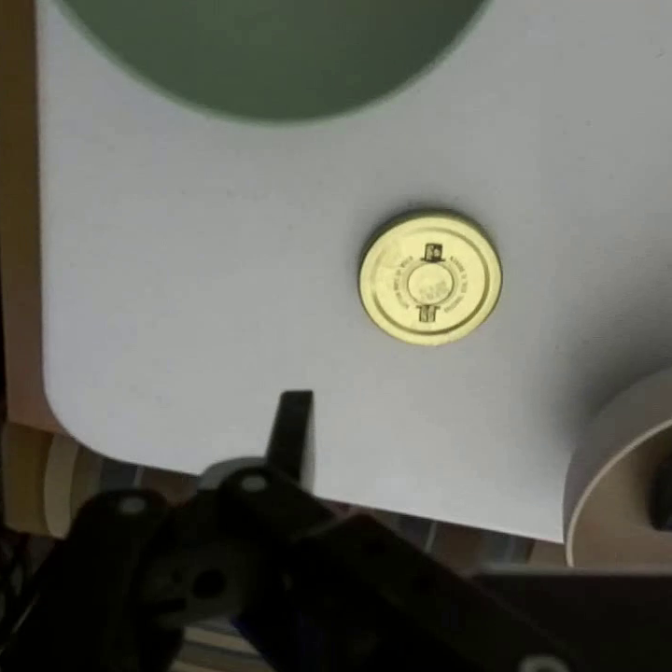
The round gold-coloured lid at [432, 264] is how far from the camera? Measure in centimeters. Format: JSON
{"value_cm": 31.0}

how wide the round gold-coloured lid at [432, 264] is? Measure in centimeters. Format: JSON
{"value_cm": 6.5}

